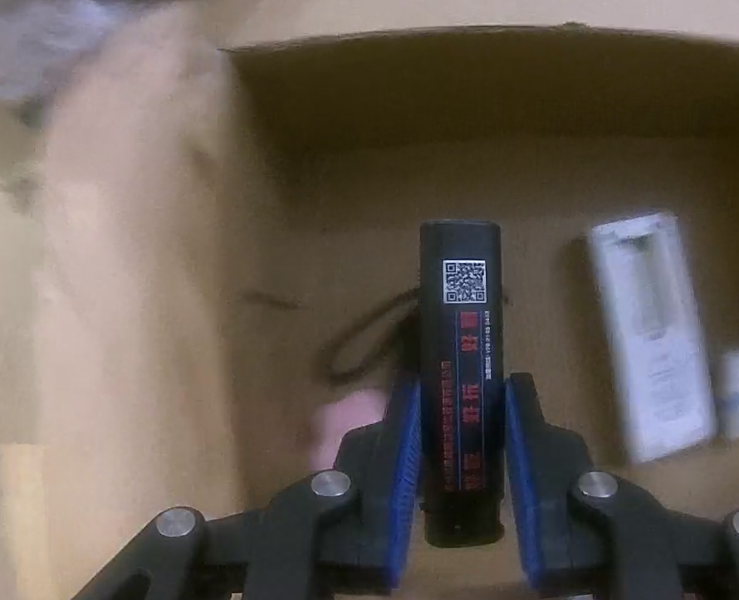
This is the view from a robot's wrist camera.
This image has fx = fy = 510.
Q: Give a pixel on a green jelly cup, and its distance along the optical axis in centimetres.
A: No green jelly cup in view, so I can't say.
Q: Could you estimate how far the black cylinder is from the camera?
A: I'd say 11.4 cm.
